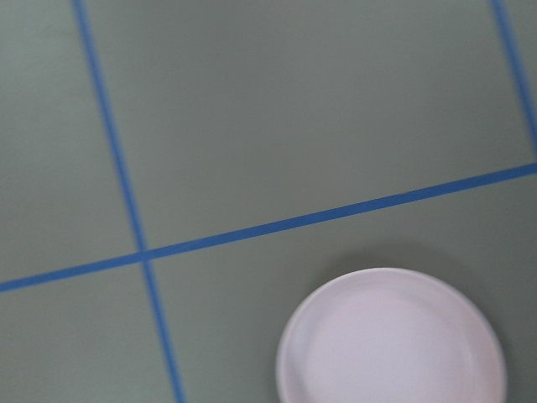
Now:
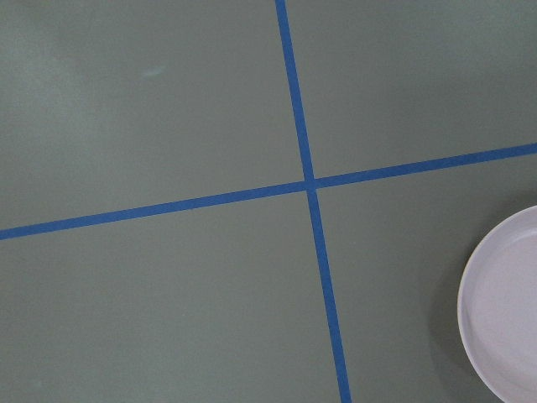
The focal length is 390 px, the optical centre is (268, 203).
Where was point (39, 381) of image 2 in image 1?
out of view
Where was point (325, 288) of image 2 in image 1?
[166, 356]
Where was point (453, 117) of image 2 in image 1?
[279, 178]
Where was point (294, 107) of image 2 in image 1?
[122, 180]
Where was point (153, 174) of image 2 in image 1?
out of view
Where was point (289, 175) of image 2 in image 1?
[122, 247]
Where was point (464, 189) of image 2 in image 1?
[294, 251]
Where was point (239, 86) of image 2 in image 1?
[68, 162]
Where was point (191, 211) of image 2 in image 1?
[35, 289]
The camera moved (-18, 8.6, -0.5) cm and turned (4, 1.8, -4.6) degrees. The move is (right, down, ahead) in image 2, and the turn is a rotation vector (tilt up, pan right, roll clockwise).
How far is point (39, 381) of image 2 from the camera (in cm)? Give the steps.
In image 1: out of view, so can't triangulate
Estimated depth: about 38.4 cm
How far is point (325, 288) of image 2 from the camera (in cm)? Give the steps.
In image 1: (166, 356)
Lens distortion: small
With the camera's turn undone = (166, 356) rotated by (-4, -1.8, 4.6) degrees = (136, 380)
Shift in x = 136 - 325 = -189 px
Pixels from centre = 136 - 268 = -132 px
Depth = (focal length * move right - pixels from centre * move ahead) / shift = (390 * (-18) - (-132) * (-0.5)) / (-189) = (-7020 - 66) / (-189) = -7086 / (-189) = 37.5 cm
